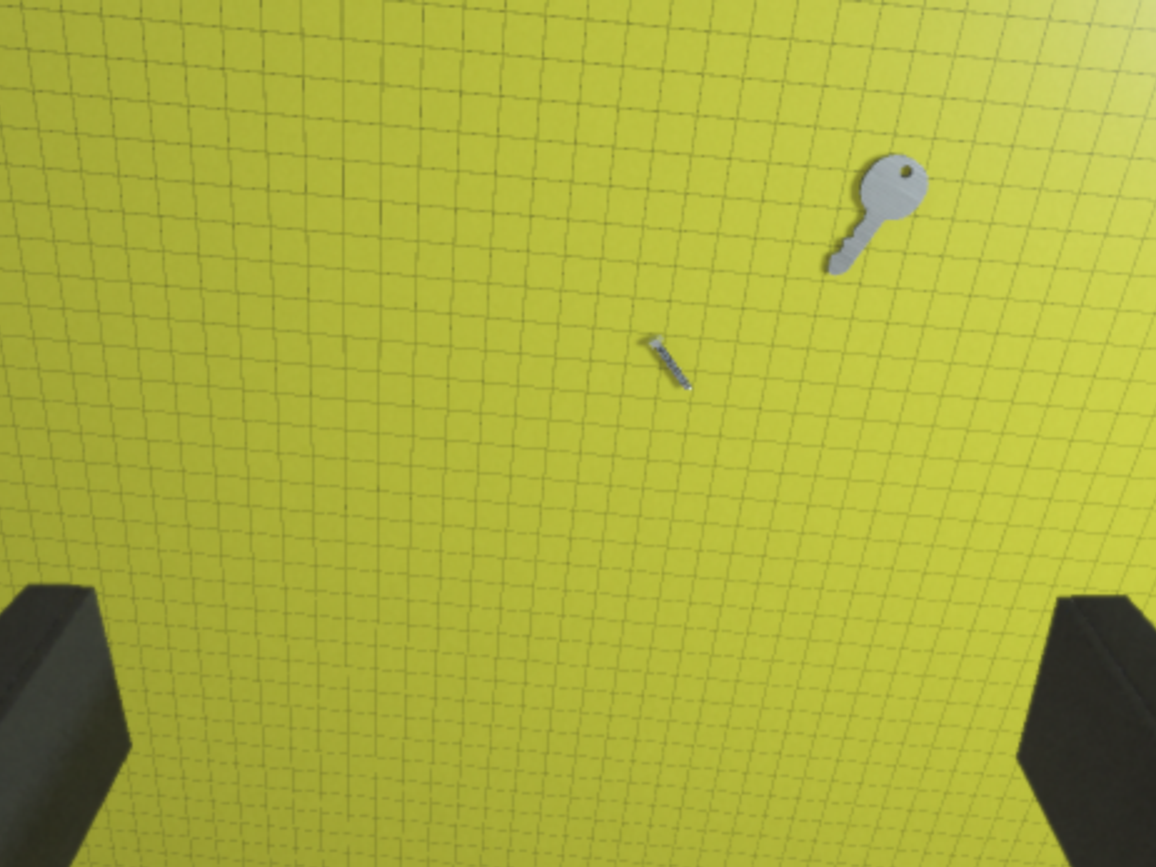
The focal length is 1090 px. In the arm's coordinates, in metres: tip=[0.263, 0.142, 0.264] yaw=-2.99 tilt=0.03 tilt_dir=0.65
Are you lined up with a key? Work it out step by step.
Key: pixel (882, 203)
Going straight down, the gripper lands at: (598, 153)
Gap right in the picture: about 0.087 m
Gap up in the picture: about -0.013 m
Picture right, in the arm's axes = (cos(yaw), sin(yaw)) = (cos(-2.99), sin(-2.99)) = (-0.989, -0.151)
Picture up, in the arm's axes = (-sin(yaw), cos(yaw)) = (0.151, -0.989)
Move = gap right * picture right + gap up * picture up = 0.087 * (-0.989, -0.151) + (-0.013) * (0.151, -0.989) = (-0.088, 0.000) m
New position = tip + move = (0.263, 0.142) + (-0.088, 0.000) = (0.175, 0.142) m
Distance to move = sqrt((-0.088)^2 + 0.000^2) = 0.088 m
Lined up (within 0.02 m)? 0.088 >= 0.02, so no
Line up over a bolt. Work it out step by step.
Bolt: pixel (670, 361)
Going straight down, the gripper lands at: (598, 153)
Gap right in the picture: about 0.025 m
Gap up in the picture: about -0.067 m
Picture right, in the arm's axes = (cos(yaw), sin(yaw)) = (cos(-2.99), sin(-2.99)) = (-0.989, -0.151)
Picture up, in the arm's axes = (-sin(yaw), cos(yaw)) = (0.151, -0.989)
Move = gap right * picture right + gap up * picture up = 0.025 * (-0.989, -0.151) + (-0.067) * (0.151, -0.989) = (-0.035, 0.062) m
New position = tip + move = (0.263, 0.142) + (-0.035, 0.062) = (0.228, 0.204) m
Distance to move = sqrt((-0.035)^2 + 0.062^2) = 0.071 m
Lined up to begin with (within 0.02 m)? 0.071 >= 0.02, so no
